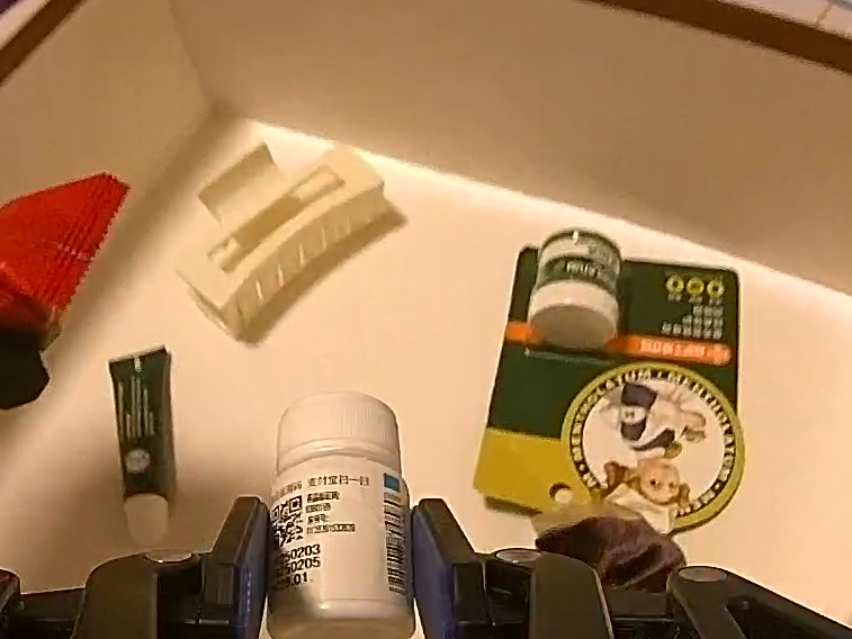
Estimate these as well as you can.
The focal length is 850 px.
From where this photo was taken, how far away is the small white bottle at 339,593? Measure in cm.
11.0 cm

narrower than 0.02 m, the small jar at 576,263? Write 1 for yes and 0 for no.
0

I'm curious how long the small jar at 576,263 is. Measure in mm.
43 mm

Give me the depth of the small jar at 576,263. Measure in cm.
29.0 cm

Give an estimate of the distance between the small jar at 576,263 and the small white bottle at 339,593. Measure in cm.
20.6 cm

